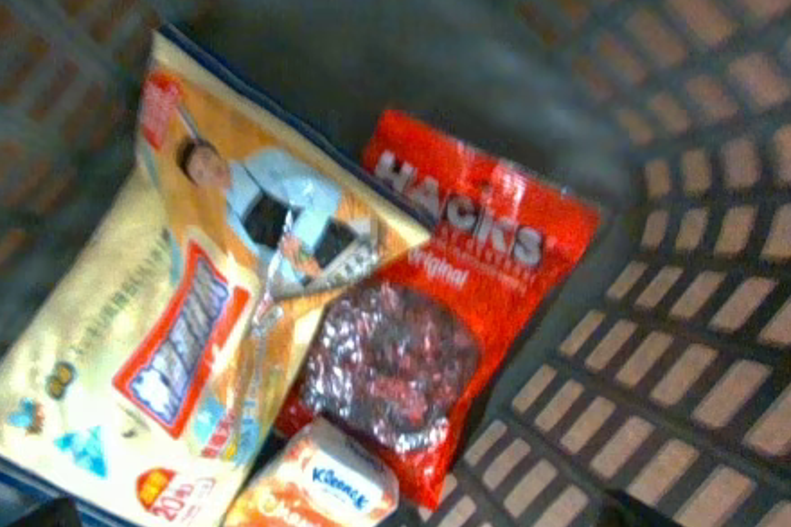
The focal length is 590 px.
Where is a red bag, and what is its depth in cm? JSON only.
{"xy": [419, 330], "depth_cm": 26.9}
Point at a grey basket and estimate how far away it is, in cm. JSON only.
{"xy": [703, 387], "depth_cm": 20.9}
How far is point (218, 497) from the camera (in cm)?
27.6
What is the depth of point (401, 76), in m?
0.282
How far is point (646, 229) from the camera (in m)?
0.284
